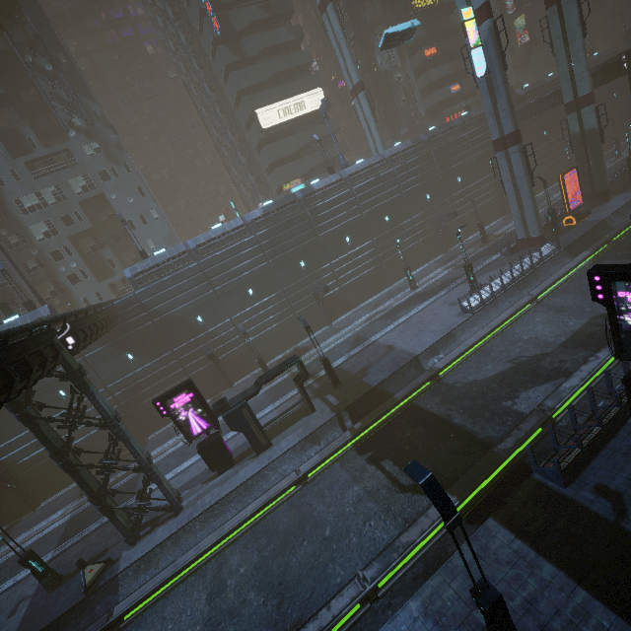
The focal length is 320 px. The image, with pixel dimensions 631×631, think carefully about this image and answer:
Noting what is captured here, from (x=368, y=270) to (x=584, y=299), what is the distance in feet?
64.6

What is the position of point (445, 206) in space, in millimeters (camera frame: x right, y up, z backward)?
(16168, 13586, -39344)

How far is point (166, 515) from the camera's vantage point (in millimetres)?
17969

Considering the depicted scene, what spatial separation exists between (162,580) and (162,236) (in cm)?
3634

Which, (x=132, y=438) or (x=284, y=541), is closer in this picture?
(x=284, y=541)

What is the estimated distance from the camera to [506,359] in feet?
61.7

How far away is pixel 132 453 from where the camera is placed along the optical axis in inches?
641

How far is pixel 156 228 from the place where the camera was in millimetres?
39938

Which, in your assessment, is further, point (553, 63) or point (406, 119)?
point (553, 63)

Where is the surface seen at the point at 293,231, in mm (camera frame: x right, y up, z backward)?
(-2263, 8600, -32188)

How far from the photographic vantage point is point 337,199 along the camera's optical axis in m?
33.7

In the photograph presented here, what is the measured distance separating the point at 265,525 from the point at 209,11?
5074cm

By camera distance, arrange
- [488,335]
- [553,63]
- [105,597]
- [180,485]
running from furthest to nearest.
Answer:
[553,63]
[488,335]
[180,485]
[105,597]

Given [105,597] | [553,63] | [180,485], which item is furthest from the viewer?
[553,63]

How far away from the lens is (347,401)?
20125 millimetres

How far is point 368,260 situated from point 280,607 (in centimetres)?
3056

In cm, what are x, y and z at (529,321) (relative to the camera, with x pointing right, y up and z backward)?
(1435, -43, -2111)

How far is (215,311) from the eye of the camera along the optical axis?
30281 millimetres

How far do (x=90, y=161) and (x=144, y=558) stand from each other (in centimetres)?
4057

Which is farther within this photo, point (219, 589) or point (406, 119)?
point (406, 119)

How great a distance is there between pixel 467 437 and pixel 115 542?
19947mm

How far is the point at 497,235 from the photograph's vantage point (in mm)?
37062

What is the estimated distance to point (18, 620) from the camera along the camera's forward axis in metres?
15.7
